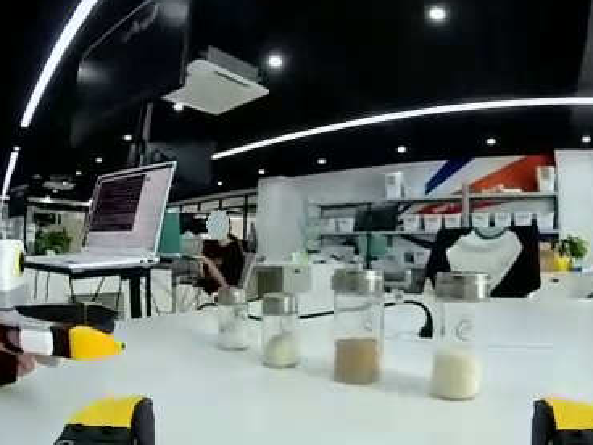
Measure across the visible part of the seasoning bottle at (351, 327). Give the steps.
Physical span ~ 5.1 cm
Opposite edges: (334, 327), (382, 327)
Span in pixels = 382 - 334 = 48 px
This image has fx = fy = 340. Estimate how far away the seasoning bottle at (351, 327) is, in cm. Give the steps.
Depth = focal length * physical span / span in pixels = 340 * 5.1 / 48 = 36.1 cm
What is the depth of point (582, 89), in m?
2.96
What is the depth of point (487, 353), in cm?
43.3
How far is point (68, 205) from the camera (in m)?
4.76
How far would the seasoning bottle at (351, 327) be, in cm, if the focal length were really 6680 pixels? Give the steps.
Depth = focal length * physical span / span in pixels = 6680 * 5.1 / 48 = 709.8 cm
